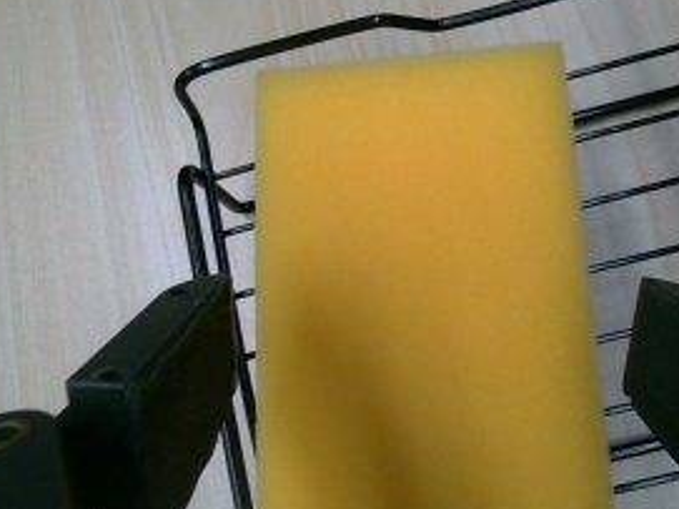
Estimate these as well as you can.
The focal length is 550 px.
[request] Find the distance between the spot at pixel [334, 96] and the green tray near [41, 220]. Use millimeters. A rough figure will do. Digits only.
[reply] Not in view.
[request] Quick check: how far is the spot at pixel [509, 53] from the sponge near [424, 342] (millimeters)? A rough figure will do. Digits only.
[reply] 64
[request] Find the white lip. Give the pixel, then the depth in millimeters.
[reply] No white lip visible.
